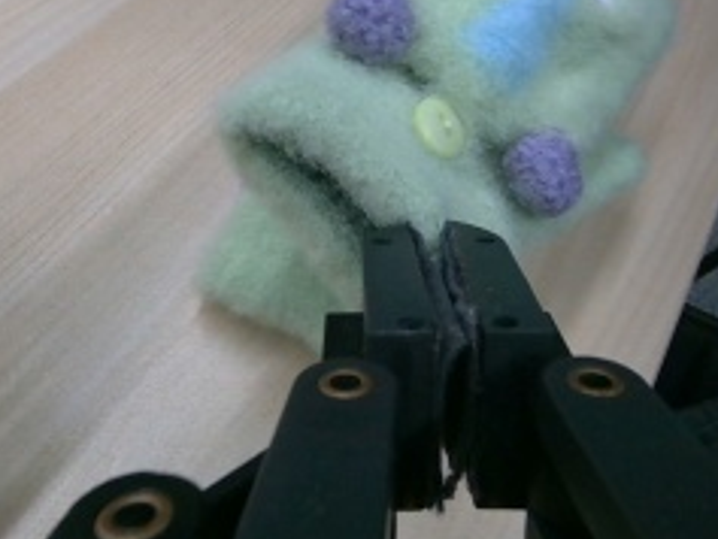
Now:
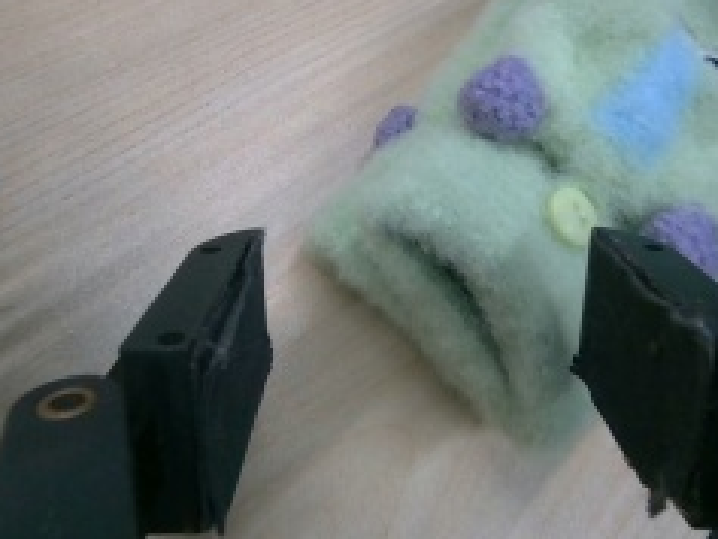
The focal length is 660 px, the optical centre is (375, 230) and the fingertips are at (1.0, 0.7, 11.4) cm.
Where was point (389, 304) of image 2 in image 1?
[282, 314]
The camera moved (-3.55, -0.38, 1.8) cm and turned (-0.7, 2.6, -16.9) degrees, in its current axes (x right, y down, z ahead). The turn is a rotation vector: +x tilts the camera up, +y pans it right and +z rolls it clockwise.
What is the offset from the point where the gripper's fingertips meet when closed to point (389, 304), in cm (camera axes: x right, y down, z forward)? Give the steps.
Match in image 1: (282, 314)
Lens distortion: small
With the camera's turn undone = (282, 314) rotated by (0.7, -2.6, 16.9) degrees = (232, 271)
Parallax in x = 232 - 389 = -157 px
Pixels from centre = 232 - 375 = -143 px
Depth = (focal length * move right - pixels from centre * move ahead) / parallax = (660 * (-3.55) - (-143) * 1.8) / (-157) = (-2343 - (-257.4)) / (-157) = -2085.6 / (-157) = 13.3 cm
Right of the camera = (x - centre x) * depth / focal length = (389 - 375) * 13.3 / 660 = 0.3 cm
Down from the camera = (y - centre y) * depth / focal length = (304 - 230) * 13.3 / 660 = 1.5 cm
From the fingertips = (right, down, depth) - fingertips = (0.3, 1.5, 13.3) - (1.0, 0.7, 11.4) = (-0.7, 0.8, 1.9) cm
Would the fingertips close on that exact spot? no
